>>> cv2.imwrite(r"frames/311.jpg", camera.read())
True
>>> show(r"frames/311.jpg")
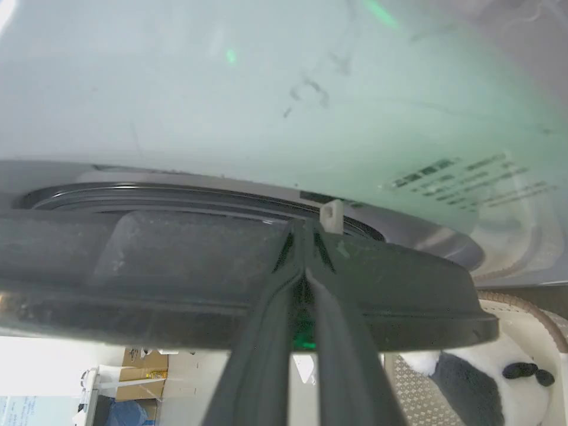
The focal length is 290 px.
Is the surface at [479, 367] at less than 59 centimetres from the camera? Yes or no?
yes
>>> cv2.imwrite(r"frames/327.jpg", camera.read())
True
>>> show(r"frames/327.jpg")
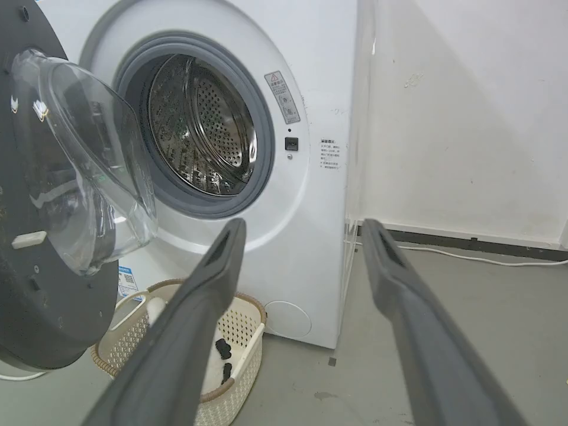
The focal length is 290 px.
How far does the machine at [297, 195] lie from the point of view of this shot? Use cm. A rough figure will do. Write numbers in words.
fifty-one centimetres
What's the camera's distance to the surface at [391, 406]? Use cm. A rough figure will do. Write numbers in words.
fifty-six centimetres
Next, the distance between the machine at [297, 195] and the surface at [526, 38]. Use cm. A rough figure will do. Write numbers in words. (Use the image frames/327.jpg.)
seventy-five centimetres
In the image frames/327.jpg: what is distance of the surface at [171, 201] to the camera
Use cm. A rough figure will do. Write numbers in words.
sixty-three centimetres
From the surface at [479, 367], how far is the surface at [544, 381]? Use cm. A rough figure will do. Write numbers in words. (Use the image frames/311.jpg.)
eight centimetres
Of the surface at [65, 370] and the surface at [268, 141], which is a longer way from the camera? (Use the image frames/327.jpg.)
the surface at [65, 370]
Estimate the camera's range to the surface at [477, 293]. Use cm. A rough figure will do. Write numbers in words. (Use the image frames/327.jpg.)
eighty centimetres
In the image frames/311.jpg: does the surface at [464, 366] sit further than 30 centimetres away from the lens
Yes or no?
yes
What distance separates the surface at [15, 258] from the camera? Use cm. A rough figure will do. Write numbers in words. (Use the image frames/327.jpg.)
twenty-four centimetres
